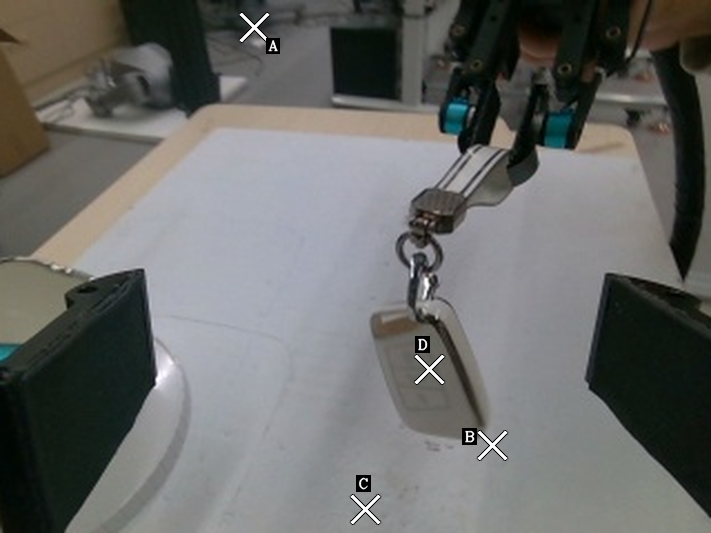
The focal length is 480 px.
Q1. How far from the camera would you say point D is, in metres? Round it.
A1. 0.19 m

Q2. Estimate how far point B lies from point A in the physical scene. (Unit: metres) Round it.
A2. 3.53 m

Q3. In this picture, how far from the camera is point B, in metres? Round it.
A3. 0.29 m

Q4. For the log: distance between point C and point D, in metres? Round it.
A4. 0.12 m

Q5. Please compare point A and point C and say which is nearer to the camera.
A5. Point C

